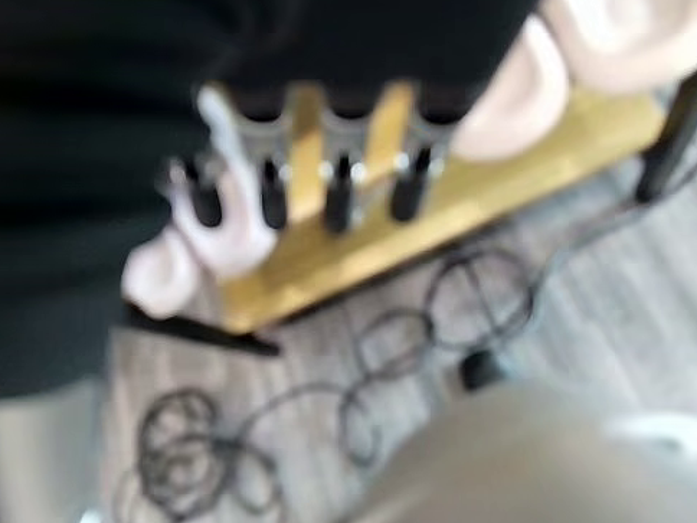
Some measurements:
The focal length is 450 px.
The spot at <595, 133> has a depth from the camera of 534 millimetres.
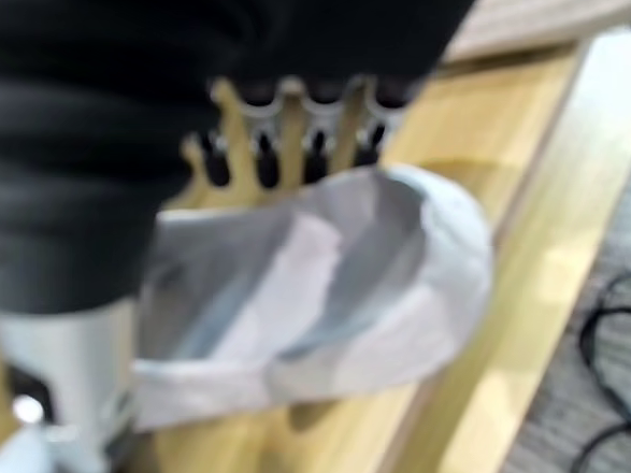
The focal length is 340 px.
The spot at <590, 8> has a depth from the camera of 112 millimetres.
